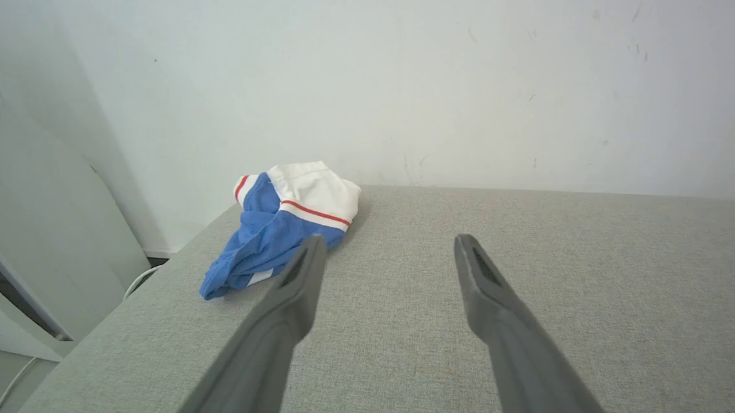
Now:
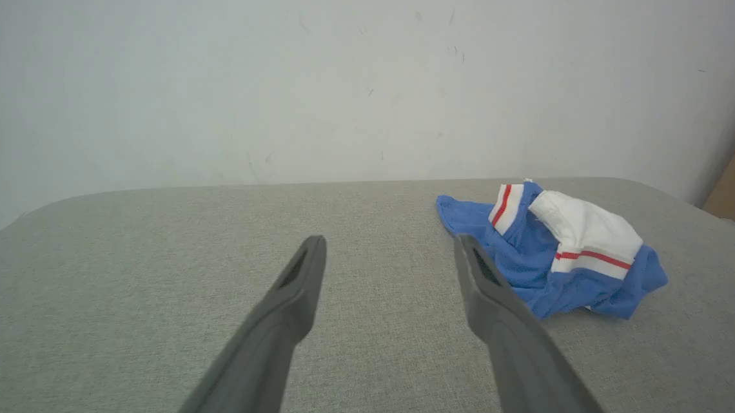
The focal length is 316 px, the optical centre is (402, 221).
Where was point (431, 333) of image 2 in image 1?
[609, 368]
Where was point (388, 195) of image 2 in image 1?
[549, 208]
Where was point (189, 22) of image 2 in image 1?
[373, 41]
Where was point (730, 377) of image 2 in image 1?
out of view
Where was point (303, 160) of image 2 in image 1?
[456, 165]
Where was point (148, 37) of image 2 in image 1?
[340, 56]
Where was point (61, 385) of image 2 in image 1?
hidden
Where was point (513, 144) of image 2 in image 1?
[700, 155]
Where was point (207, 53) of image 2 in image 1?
[384, 68]
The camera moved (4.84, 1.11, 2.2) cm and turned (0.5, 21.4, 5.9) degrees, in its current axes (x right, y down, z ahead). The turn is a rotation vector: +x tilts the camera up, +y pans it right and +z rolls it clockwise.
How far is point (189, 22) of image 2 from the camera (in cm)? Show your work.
In image 1: (373, 41)
Lens distortion: too large to triangulate
Depth by eye ~ 47.8 cm
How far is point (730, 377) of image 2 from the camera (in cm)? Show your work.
In image 1: out of view, so can't triangulate
Depth by eye ~ 25.3 cm
